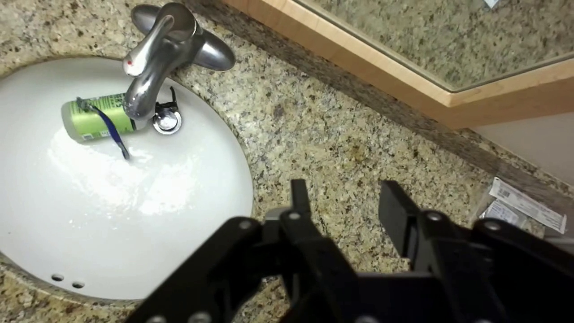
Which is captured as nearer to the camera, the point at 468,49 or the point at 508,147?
the point at 468,49

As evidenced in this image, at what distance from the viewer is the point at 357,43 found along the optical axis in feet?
1.419

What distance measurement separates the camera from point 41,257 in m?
0.473

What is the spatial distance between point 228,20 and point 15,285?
1.534 ft

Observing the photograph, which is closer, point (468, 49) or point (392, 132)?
point (468, 49)

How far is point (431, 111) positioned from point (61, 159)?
584mm

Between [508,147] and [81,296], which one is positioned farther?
[508,147]

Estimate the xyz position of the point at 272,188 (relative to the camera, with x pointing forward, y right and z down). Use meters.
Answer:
(0.524, -0.024, 0.041)

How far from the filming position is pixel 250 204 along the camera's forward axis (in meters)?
0.531

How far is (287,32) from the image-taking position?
450 mm

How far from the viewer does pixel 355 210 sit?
55.5 cm

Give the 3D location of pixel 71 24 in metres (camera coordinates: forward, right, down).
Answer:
(0.456, -0.299, -0.191)

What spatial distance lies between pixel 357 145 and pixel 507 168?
0.265 metres

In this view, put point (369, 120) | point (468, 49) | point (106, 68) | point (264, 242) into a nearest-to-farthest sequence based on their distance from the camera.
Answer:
1. point (264, 242)
2. point (468, 49)
3. point (106, 68)
4. point (369, 120)

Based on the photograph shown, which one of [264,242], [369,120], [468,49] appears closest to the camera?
[264,242]

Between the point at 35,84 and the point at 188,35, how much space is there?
0.813 feet

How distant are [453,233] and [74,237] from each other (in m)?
0.576

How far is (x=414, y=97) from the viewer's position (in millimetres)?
474

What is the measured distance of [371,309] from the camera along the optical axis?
2.86 inches

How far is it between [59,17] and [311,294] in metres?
0.540

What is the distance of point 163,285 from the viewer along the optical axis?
0.293 ft

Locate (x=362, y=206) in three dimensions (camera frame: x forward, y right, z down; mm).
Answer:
(558, 126, 73)

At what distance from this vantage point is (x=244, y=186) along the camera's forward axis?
1.740 ft
